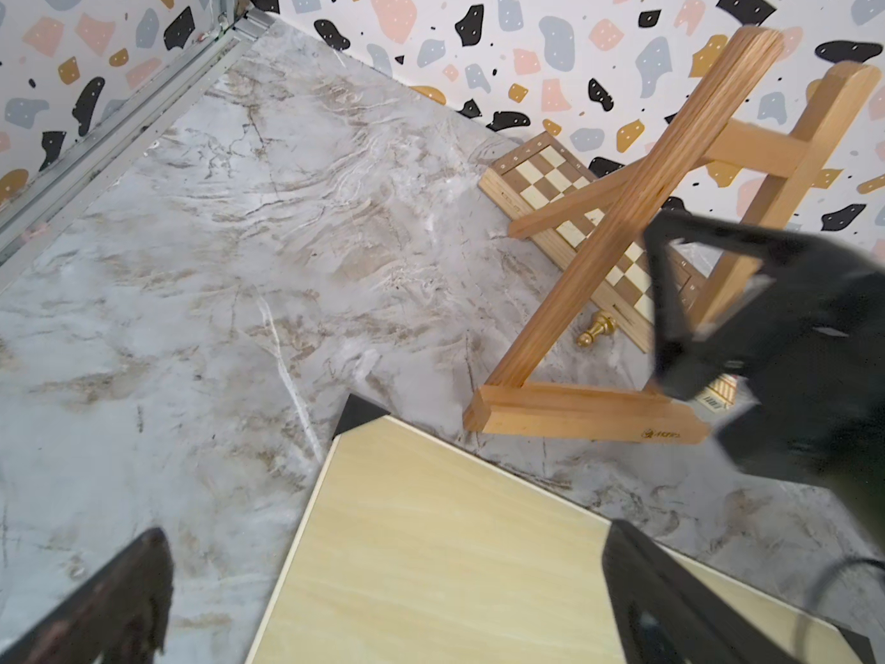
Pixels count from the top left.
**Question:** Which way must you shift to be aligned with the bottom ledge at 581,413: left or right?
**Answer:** right

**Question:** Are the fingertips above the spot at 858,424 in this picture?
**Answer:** no

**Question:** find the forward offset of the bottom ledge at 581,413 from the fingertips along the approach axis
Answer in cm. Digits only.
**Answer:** 17.8

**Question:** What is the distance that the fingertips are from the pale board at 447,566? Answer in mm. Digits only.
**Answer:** 226

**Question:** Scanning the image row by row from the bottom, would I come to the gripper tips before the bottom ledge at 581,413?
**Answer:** yes

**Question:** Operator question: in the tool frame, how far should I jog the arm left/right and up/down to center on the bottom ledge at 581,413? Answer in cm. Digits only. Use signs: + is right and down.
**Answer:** (13.6, 11.6)

